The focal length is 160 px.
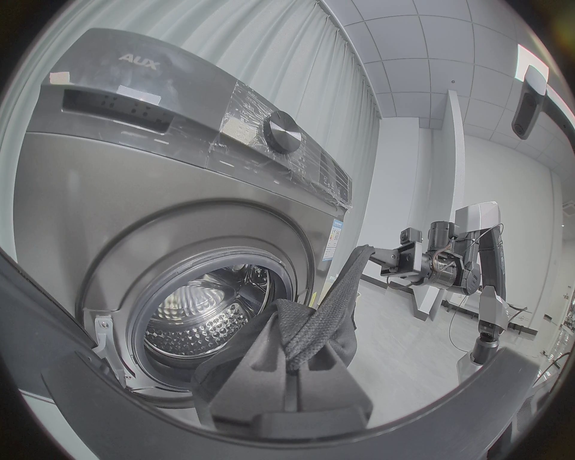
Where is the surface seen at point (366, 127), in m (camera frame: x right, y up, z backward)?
(1.101, 1.418, -1.788)

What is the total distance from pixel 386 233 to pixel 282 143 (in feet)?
8.30

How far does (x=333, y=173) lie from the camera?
320 mm

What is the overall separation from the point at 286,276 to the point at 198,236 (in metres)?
0.19

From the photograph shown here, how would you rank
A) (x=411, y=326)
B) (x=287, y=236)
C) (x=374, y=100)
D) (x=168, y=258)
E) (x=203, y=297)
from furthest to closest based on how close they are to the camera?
(x=374, y=100) > (x=411, y=326) > (x=203, y=297) > (x=287, y=236) > (x=168, y=258)

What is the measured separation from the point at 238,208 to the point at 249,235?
0.05 m

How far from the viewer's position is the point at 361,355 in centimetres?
72.1

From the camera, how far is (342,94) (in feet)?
4.04

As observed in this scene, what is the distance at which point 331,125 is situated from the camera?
1.19 metres

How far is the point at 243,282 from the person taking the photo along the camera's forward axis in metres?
0.60

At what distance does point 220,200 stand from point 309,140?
0.19 m

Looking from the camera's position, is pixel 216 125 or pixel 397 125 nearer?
pixel 216 125

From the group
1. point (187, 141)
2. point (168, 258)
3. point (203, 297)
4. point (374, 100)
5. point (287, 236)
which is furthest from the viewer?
point (374, 100)

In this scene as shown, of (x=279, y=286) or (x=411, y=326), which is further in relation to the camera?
(x=411, y=326)

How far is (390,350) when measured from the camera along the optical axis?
77.0 cm

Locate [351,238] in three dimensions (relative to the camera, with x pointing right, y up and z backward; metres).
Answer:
(0.922, -0.135, -2.147)

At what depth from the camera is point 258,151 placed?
17.3 cm

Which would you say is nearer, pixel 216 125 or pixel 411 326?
pixel 216 125

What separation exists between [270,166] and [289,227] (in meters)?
0.11

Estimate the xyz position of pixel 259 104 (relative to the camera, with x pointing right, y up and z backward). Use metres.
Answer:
(-0.035, 0.160, -0.166)

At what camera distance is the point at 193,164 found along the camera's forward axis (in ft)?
0.44

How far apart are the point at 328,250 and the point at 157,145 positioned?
15.26 inches

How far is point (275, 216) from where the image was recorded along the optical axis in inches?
9.48
